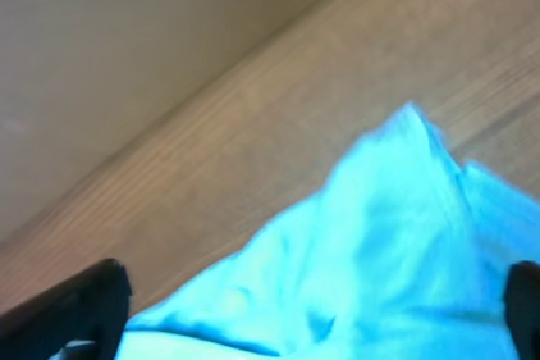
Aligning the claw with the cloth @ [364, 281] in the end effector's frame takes 1 inch right and 6 inches down.
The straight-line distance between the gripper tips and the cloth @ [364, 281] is 8 inches.
